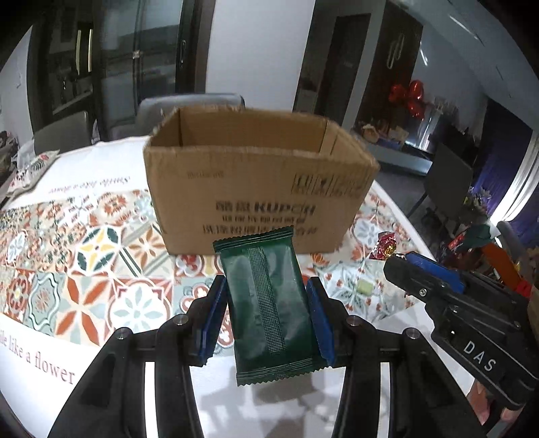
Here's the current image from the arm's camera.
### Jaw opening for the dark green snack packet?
about 1.7 inches

